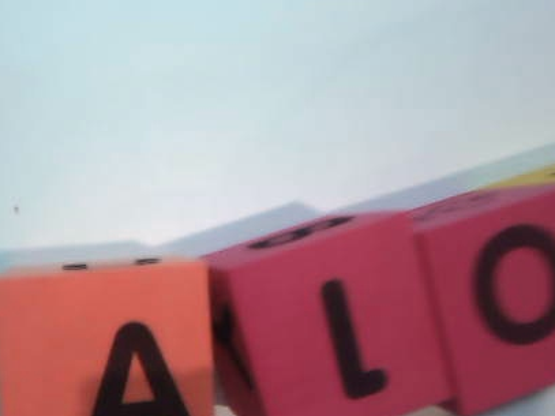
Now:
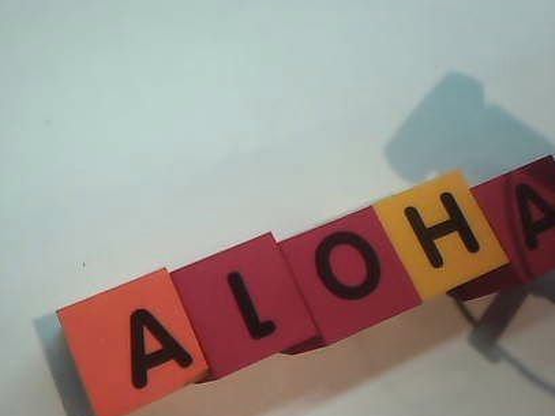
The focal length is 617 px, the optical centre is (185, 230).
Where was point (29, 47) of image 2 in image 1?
out of view
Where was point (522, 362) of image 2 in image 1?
out of view
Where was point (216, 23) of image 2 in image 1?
out of view
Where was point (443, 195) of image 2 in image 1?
out of view
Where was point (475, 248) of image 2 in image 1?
out of view
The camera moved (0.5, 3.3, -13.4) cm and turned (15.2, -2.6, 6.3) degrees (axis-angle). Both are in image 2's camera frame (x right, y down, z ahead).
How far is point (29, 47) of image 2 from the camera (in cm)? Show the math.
Match in image 1: out of view, so can't triangulate
Depth by eye ≈ 35.6 cm
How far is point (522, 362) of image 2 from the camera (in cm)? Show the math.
Match in image 1: out of view, so can't triangulate
Depth by eye ≈ 33.9 cm
